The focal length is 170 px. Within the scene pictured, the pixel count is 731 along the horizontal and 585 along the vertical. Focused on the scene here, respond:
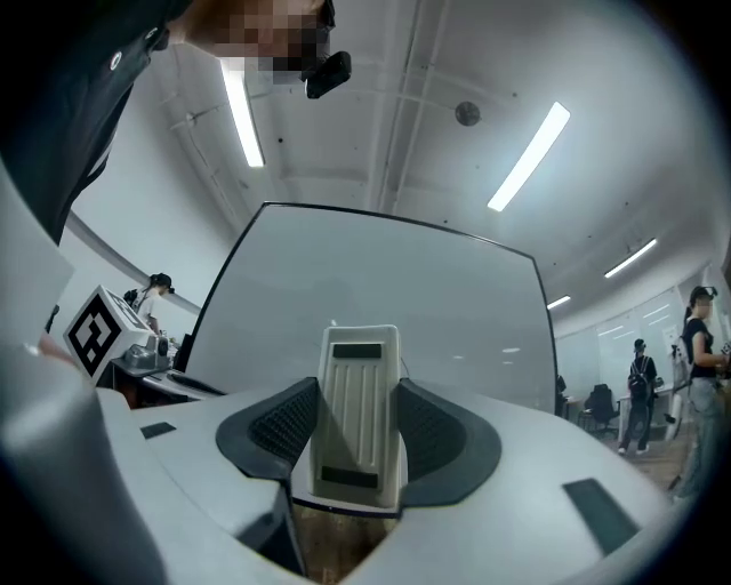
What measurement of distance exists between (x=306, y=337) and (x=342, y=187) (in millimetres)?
2473

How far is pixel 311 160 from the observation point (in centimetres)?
191.5

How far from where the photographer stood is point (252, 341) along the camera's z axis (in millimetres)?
401

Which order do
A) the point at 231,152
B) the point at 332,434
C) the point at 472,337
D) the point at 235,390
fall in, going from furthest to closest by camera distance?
the point at 231,152, the point at 472,337, the point at 235,390, the point at 332,434

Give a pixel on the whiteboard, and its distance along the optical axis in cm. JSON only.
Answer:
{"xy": [377, 297], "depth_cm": 48.0}

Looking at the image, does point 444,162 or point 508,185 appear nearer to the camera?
point 508,185

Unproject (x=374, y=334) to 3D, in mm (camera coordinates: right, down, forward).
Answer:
(6, 30, 115)

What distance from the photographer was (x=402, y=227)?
60.8 centimetres

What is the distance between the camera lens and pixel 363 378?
102 millimetres

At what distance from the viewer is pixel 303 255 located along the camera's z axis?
1.720 ft

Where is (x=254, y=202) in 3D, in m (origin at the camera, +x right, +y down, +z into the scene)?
(-1.904, -1.512, 2.490)

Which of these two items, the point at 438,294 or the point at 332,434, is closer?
the point at 332,434

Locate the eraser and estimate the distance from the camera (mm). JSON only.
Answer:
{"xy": [360, 418], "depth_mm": 92}

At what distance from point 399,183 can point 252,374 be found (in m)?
2.415

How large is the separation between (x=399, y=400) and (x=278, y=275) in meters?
0.495

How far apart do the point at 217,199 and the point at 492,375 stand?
338.2cm

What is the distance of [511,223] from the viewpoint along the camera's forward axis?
2.283m

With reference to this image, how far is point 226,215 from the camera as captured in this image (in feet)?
7.210

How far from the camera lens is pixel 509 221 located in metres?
2.256
